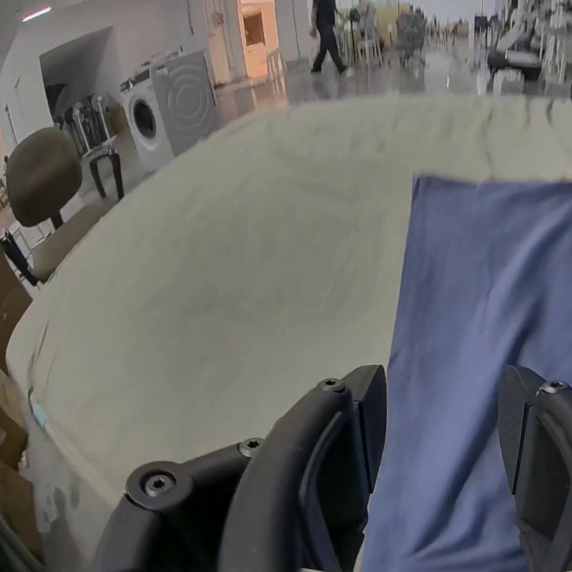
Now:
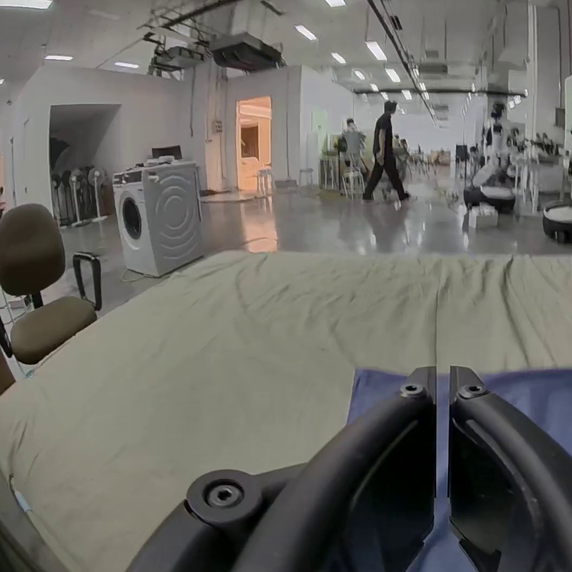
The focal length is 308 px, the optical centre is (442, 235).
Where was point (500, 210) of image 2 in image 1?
[526, 76]
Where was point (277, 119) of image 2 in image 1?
[280, 0]
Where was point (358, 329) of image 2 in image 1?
[407, 148]
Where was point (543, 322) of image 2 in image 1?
out of view
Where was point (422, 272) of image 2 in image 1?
[463, 106]
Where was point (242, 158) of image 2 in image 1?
[248, 46]
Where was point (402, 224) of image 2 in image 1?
[423, 88]
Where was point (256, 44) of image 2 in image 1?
out of view
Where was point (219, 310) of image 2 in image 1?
[252, 154]
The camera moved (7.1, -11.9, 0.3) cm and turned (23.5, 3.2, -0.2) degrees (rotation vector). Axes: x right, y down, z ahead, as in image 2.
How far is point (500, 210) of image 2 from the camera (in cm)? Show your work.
Same point in image 1: (526, 76)
Lens distortion: too large to triangulate
Depth ≈ 408.8 cm
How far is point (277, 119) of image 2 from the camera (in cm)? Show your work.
Same point in image 1: (280, 0)
Lens distortion: too large to triangulate
Depth ≈ 620.9 cm
